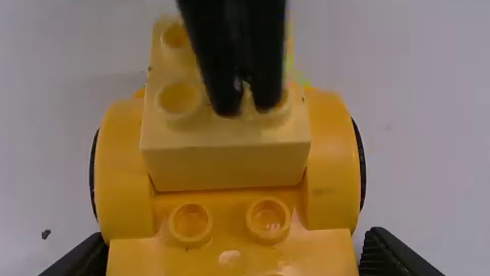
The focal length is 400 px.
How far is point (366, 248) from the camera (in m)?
0.091
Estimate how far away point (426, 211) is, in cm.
10.9
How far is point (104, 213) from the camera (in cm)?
8.1
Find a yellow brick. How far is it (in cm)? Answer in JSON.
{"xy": [227, 163], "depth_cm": 7.5}
